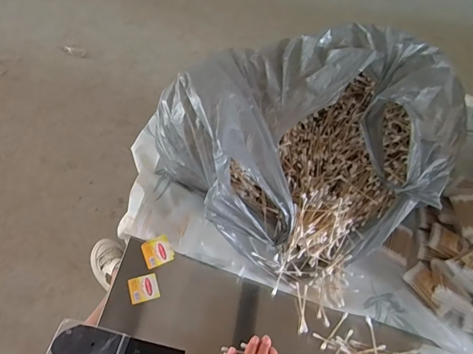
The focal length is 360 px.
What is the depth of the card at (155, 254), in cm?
59.1
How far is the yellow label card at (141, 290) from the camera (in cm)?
55.7
